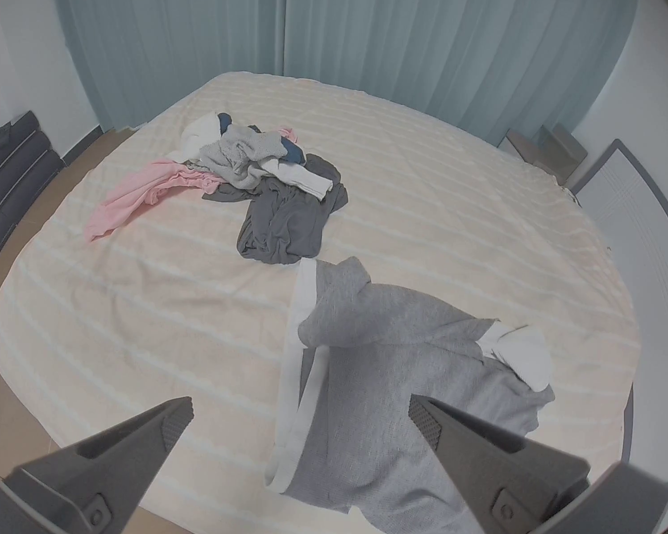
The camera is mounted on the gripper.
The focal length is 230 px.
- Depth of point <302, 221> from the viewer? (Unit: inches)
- 15.2 inches
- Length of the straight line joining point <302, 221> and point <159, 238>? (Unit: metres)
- 0.283 metres
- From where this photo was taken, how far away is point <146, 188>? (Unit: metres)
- 0.362 metres
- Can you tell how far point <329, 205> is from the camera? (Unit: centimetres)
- 45.4 centimetres
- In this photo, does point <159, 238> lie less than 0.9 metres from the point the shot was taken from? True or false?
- true
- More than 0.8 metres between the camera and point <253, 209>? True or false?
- false
